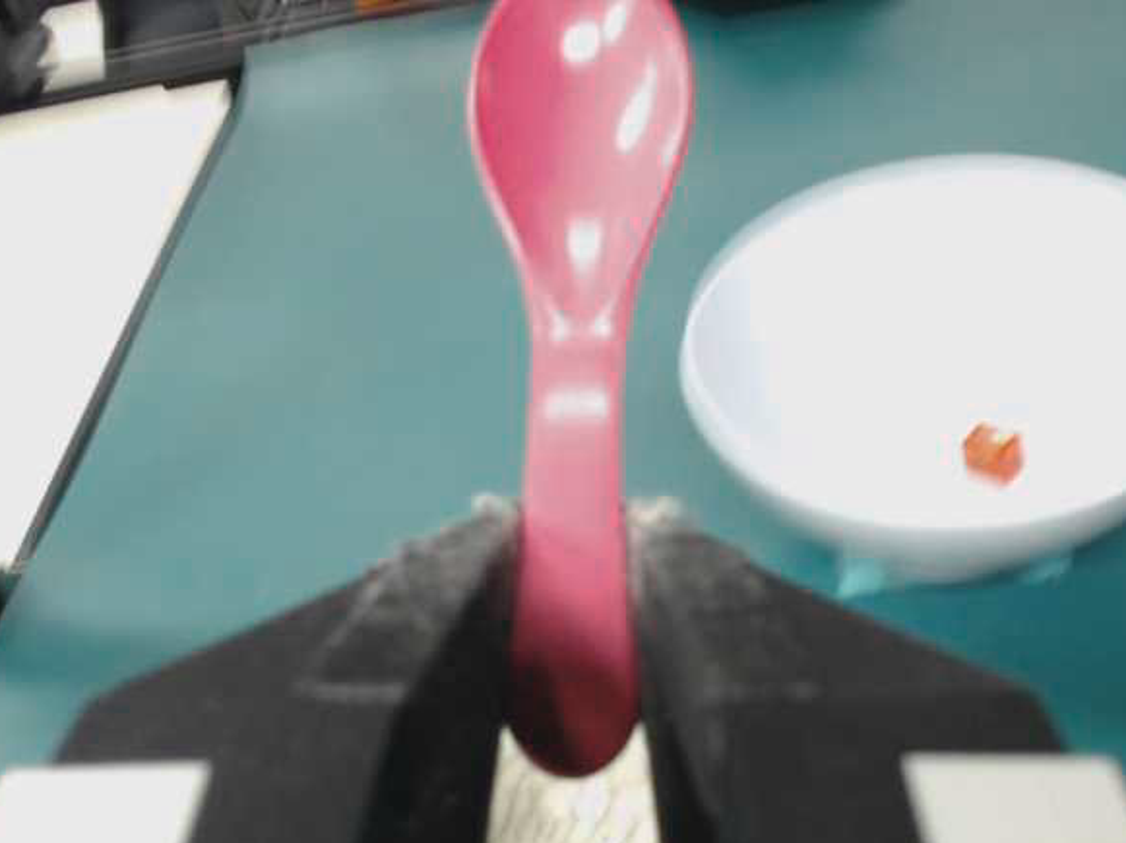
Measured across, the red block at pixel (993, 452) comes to 1.8 cm.
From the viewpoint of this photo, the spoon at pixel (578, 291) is 17.6 cm away.
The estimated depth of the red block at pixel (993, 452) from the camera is 38.3 cm.
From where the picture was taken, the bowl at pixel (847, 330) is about 42.7 cm away.
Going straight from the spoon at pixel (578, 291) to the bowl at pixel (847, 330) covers 26.8 cm.
